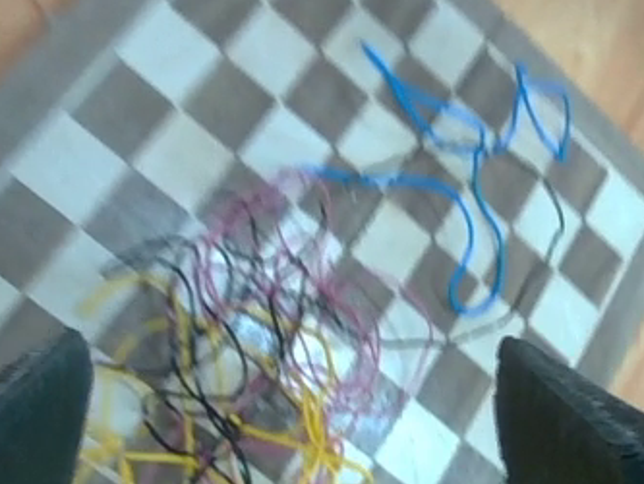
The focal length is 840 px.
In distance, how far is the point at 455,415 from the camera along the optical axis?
0.353m

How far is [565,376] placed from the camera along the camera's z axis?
0.120 meters

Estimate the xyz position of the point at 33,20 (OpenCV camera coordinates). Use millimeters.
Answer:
(-115, -88, 329)

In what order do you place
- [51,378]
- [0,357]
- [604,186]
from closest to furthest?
[51,378], [0,357], [604,186]

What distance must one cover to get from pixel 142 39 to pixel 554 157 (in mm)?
197

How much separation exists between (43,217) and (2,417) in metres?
0.204

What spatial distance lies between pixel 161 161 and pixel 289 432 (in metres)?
0.114

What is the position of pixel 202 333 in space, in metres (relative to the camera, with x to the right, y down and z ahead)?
(-0.045, 0.034, 0.312)

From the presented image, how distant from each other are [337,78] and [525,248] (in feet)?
0.378

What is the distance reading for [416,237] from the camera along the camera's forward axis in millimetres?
359

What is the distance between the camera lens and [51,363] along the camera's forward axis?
0.406 feet

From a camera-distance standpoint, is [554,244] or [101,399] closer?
[101,399]

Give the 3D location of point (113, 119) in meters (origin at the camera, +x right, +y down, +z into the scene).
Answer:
(-0.079, -0.046, 0.312)

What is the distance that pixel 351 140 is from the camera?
13.88 inches

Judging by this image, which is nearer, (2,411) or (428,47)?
(2,411)

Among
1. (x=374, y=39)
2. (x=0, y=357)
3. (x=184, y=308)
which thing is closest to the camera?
(x=0, y=357)

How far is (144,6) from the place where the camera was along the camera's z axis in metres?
0.324

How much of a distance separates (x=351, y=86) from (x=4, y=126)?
0.142m

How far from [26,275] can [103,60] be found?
0.284ft

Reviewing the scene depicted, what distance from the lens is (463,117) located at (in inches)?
14.90

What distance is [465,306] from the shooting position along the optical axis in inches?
14.33

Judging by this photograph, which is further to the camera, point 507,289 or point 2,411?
point 507,289

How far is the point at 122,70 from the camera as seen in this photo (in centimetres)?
31.6
